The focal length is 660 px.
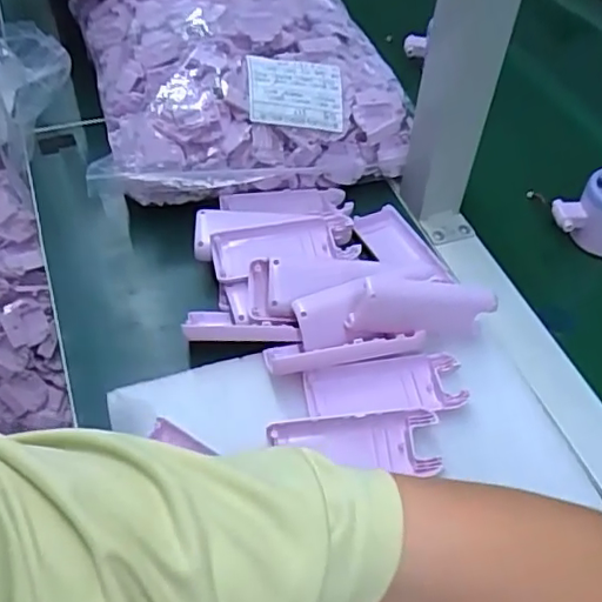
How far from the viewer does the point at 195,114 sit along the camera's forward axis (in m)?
0.503

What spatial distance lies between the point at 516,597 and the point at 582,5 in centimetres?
103.0

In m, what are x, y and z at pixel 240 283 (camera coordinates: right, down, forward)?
(-0.043, -0.012, 0.473)

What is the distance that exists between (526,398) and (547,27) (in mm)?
790

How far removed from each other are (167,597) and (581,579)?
15.6 centimetres

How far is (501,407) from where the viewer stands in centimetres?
47.9

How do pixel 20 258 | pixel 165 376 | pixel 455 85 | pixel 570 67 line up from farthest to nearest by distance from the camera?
pixel 570 67, pixel 20 258, pixel 455 85, pixel 165 376

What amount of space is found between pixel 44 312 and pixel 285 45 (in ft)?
1.002

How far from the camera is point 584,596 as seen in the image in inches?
9.78

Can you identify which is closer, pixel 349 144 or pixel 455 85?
pixel 455 85

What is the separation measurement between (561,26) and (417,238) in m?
0.706

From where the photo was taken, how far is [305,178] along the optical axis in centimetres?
55.4

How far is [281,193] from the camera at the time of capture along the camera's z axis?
561mm

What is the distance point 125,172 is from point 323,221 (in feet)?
0.504

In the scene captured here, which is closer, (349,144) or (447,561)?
(447,561)

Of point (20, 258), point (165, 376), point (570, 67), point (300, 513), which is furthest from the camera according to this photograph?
point (570, 67)

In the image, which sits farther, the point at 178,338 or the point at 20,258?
the point at 20,258

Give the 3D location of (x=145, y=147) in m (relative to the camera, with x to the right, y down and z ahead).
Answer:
(-0.117, -0.116, 0.504)

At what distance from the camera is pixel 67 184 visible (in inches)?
23.16

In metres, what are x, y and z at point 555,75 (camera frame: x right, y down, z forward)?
(0.437, -0.386, 1.133)

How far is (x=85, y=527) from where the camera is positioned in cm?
19.1

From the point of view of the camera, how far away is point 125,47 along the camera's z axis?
58.6 cm

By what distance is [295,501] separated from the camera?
0.227m
